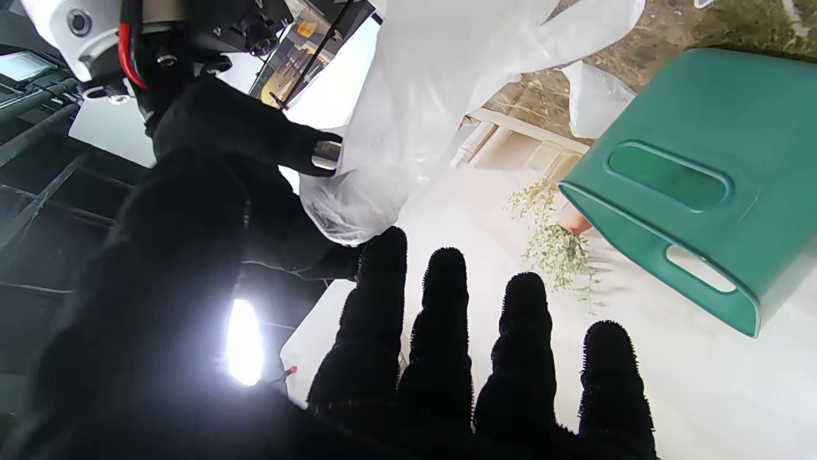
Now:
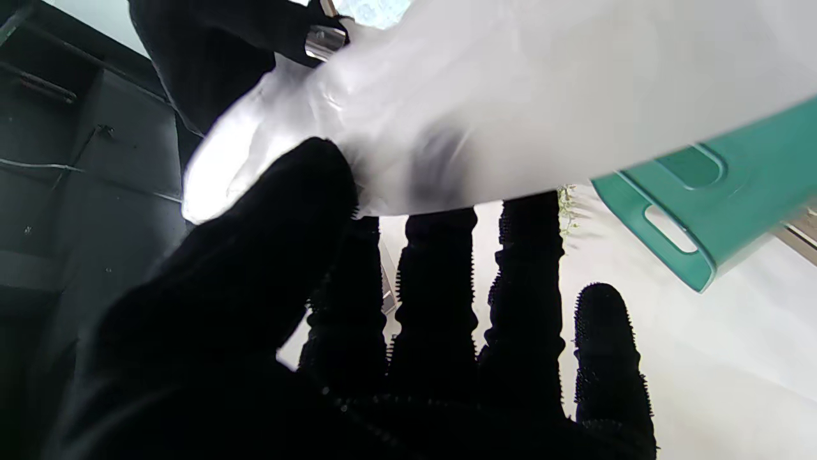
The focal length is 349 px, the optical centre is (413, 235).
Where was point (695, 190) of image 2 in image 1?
[703, 213]
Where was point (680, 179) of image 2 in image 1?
[682, 205]
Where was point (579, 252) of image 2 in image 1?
[608, 309]
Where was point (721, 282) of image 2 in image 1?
[780, 323]
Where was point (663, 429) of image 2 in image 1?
out of view
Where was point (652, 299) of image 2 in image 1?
[704, 353]
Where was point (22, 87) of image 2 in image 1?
[70, 220]
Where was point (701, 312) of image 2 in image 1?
[767, 362]
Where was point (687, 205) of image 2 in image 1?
[699, 231]
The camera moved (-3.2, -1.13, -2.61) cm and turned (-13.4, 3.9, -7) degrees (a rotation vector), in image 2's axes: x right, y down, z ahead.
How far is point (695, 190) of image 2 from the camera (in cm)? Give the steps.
Same point in image 1: (703, 213)
Lens distortion: small
With the camera's turn undone = (703, 213) rotated by (13.4, -3.9, 7) degrees = (678, 166)
Shift in y = 166 - 190 = -24 px
Pixels from centre = 166 - 235 = -69 px
Depth = (focal length · move down - pixels from centre · move ahead) / shift = (349 · (-1.13) - (-69) · (-2.61)) / (-24) = (-394.37 - 180.09) / (-24) = -574.46 / (-24) = 23.9 cm
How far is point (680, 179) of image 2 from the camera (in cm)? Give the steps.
Same point in image 1: (682, 205)
Lens distortion: small
With the camera's turn undone = (682, 205) rotated by (13.4, -3.9, 7) degrees = (661, 155)
Shift in y = 155 - 179 = -24 px
Pixels from centre = 155 - 235 = -80 px
Depth = (focal length · move down - pixels from centre · move ahead) / shift = (349 · (-1.13) - (-80) · (-2.61)) / (-24) = (-394.37 - 208.8) / (-24) = -603.17 / (-24) = 25.1 cm
